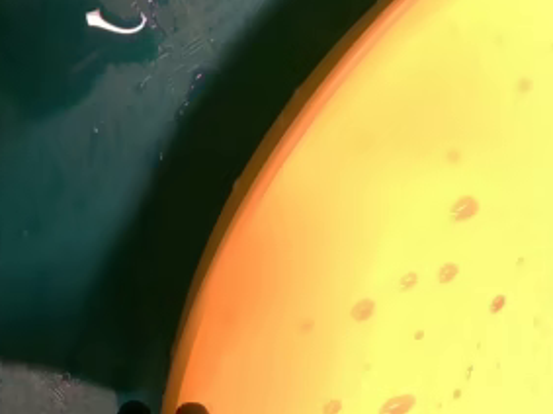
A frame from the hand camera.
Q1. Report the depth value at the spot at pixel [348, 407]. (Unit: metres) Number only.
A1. 0.116

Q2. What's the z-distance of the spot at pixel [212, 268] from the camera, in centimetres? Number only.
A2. 9.7

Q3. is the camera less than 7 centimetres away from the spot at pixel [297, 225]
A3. no

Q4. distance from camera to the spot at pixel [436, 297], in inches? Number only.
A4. 4.6

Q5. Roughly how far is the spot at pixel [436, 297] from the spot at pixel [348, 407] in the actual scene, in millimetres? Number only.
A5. 25

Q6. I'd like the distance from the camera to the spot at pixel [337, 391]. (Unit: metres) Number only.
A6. 0.114

